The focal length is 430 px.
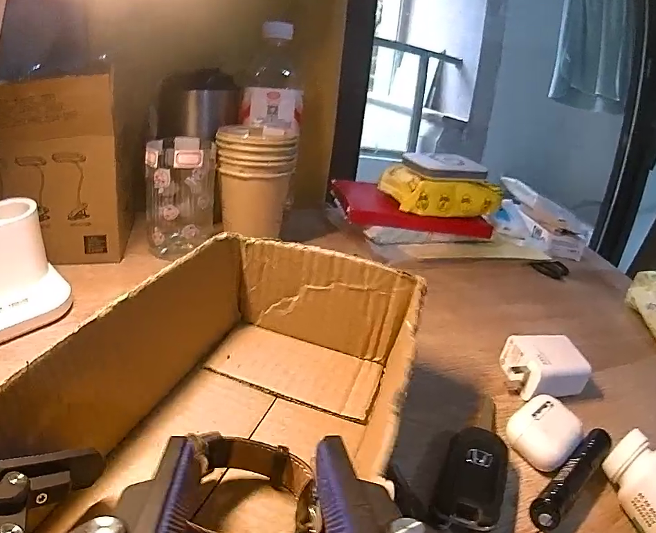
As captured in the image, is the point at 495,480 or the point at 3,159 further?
the point at 3,159

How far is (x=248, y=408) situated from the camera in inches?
8.63

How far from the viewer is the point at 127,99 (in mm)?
336

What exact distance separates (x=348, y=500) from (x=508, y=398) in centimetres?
22.1

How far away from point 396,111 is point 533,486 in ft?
8.026

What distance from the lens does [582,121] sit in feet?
6.328

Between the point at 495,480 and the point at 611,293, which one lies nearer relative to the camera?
the point at 495,480

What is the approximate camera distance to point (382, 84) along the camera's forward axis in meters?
2.449

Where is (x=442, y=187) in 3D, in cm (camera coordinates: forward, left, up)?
(45.4, -12.7, 8.8)

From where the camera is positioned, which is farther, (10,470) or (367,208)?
(367,208)

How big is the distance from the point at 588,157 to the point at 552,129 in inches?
12.33

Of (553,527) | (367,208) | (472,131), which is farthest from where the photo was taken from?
(472,131)

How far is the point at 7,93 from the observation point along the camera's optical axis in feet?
0.796

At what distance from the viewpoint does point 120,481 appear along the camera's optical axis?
0.161 metres

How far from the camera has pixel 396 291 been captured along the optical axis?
9.87 inches

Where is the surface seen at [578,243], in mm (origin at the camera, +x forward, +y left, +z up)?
(524, -352, 45)

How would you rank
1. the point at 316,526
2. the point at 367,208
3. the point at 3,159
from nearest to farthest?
the point at 316,526 < the point at 3,159 < the point at 367,208

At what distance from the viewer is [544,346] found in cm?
27.9

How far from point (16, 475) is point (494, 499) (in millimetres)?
199

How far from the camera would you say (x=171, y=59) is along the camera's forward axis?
15.97 inches

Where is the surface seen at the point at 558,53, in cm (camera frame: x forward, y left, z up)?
(153.8, -105.5, 97.5)

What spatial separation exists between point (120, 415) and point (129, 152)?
269mm

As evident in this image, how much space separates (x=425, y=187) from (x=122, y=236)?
12.13 inches
